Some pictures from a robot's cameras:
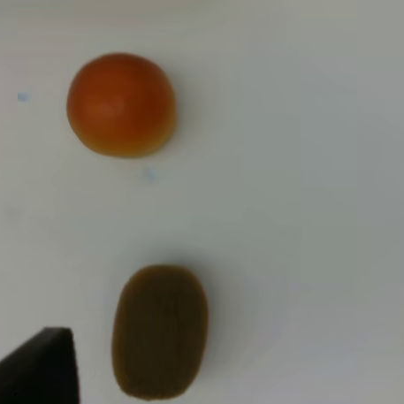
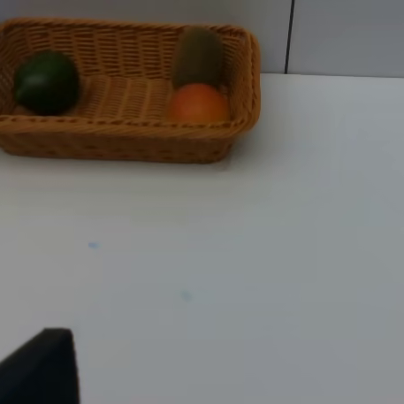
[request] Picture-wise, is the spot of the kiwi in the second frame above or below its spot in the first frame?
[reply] Above.
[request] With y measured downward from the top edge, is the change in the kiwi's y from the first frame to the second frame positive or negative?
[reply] Negative.
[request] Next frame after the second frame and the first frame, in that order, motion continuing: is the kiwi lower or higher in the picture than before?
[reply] Lower.
